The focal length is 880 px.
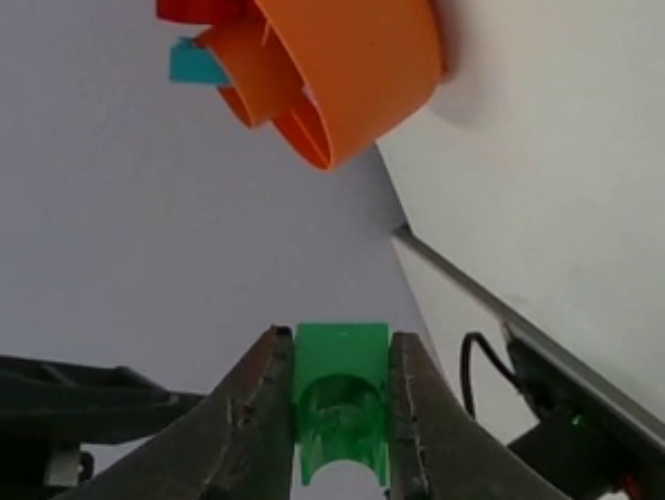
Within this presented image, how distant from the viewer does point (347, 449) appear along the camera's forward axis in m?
0.134

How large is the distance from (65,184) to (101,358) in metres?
0.160

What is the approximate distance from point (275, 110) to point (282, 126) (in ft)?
0.225

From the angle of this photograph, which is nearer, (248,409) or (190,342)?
(248,409)

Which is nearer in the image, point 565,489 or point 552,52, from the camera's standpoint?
point 552,52

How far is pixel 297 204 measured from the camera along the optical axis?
77.5cm

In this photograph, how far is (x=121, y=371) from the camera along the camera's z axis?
25.2cm

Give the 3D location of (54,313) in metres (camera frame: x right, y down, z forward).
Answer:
(-0.228, 0.052, 0.734)

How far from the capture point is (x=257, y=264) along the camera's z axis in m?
0.783

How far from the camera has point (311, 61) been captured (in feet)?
1.434

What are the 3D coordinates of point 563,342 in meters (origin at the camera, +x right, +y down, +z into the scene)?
(0.154, 0.061, 0.577)

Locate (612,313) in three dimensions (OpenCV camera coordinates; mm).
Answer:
(157, 36, 484)

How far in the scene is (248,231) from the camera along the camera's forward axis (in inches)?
30.28

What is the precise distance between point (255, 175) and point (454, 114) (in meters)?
0.253

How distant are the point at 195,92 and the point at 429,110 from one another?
0.721ft

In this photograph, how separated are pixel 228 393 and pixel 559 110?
13.33 inches

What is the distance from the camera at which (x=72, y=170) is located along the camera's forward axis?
69.6 cm

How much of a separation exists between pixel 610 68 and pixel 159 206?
457 mm

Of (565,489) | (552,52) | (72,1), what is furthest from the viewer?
(72,1)

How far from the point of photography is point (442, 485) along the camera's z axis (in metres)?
0.081

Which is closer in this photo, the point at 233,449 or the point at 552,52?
the point at 233,449

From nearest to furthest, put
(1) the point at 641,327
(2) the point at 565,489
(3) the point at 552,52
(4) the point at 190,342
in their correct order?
(3) the point at 552,52, (1) the point at 641,327, (2) the point at 565,489, (4) the point at 190,342

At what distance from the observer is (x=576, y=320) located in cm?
53.4
